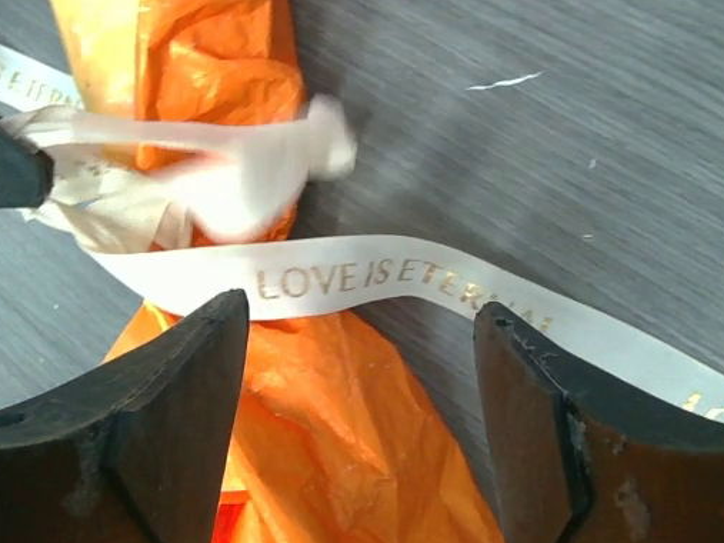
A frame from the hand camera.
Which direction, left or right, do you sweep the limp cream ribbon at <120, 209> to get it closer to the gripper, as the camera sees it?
right
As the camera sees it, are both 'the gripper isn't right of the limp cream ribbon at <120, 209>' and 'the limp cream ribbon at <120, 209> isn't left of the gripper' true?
no
